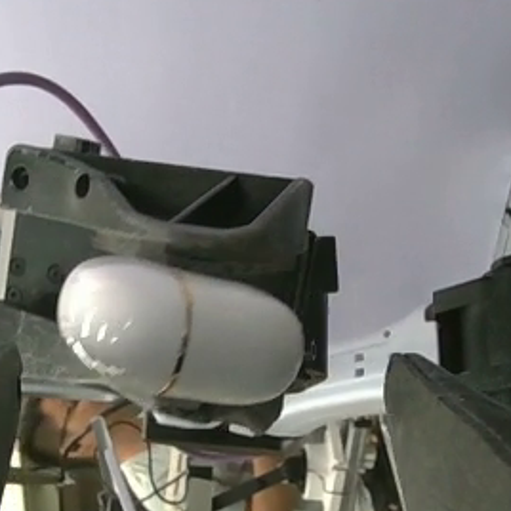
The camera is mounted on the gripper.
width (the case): 27mm
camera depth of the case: 133mm
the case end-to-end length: 47mm
